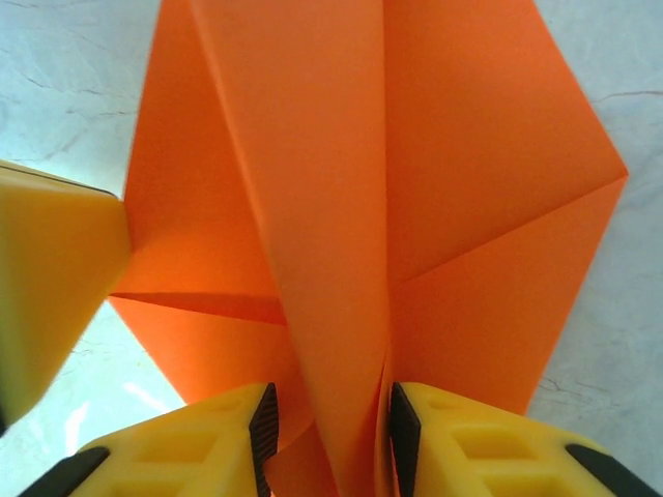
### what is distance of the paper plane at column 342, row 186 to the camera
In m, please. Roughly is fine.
Its depth is about 0.08 meters.

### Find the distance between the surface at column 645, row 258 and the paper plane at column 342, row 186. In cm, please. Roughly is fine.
The distance is about 6 centimeters.

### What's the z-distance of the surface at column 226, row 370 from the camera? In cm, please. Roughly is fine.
I'd estimate 11 centimeters.

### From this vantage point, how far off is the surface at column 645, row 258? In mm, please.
About 76 millimeters from the camera.

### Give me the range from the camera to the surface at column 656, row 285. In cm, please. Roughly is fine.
Approximately 8 centimeters.

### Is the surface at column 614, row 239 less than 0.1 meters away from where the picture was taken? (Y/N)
Y

